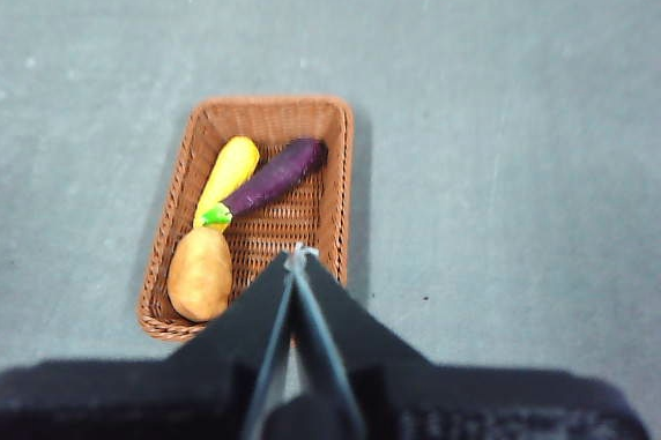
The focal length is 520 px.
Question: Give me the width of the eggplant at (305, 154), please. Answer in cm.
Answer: About 3.3cm across.

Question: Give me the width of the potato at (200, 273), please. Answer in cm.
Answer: About 5.7cm across.

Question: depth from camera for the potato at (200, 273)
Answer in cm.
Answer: 48.1cm, roughly.

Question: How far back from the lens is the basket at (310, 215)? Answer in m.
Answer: Approximately 0.574m.

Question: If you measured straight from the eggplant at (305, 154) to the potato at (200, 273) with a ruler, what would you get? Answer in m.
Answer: ~0.178m

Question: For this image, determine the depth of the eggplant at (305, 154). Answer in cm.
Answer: That's 57.9cm.

